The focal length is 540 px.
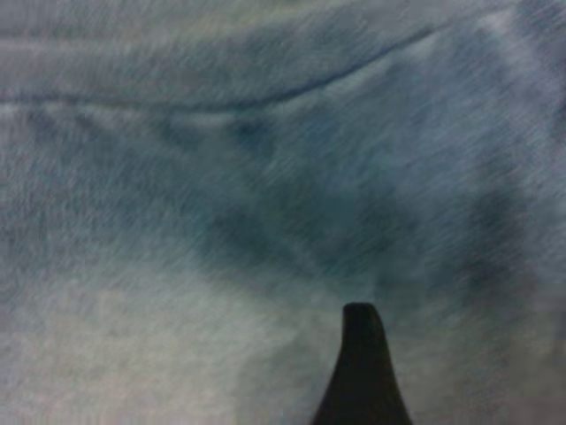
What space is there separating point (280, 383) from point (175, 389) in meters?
0.025

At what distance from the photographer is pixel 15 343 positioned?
0.127 meters

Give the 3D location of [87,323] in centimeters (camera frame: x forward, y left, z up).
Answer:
(13.0, 4.8, -2.5)

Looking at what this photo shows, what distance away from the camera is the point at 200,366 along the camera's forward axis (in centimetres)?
13.1

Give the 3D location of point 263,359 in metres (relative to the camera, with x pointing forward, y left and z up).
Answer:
(0.133, 0.006, -0.035)

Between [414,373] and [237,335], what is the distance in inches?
1.73

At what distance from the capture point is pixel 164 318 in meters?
0.133

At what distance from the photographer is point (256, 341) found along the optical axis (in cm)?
13.4

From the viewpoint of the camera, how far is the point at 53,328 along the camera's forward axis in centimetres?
12.9

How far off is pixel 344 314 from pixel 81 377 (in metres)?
0.063

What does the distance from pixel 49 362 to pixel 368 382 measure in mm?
77

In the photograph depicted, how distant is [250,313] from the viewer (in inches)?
5.31

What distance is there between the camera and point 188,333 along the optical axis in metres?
0.133

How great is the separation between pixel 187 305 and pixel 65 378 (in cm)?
3.2

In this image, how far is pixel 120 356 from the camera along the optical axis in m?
0.130

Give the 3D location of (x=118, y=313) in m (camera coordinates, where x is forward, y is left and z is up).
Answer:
(0.132, 0.041, -0.023)

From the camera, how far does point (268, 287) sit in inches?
5.38

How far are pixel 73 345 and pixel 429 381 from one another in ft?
0.278
